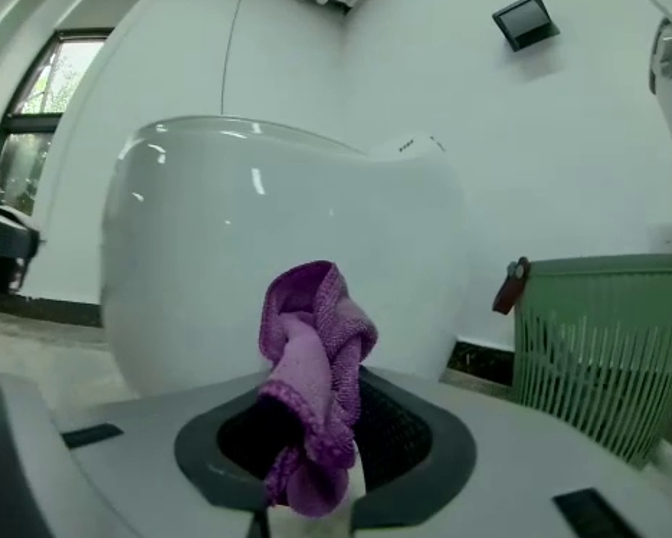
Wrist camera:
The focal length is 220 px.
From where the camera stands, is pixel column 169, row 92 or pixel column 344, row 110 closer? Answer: Pixel column 169, row 92
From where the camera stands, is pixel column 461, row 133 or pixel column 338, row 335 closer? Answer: Pixel column 338, row 335
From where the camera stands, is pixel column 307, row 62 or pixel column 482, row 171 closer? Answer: Pixel column 482, row 171
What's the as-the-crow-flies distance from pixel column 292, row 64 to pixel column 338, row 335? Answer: About 1.663 m
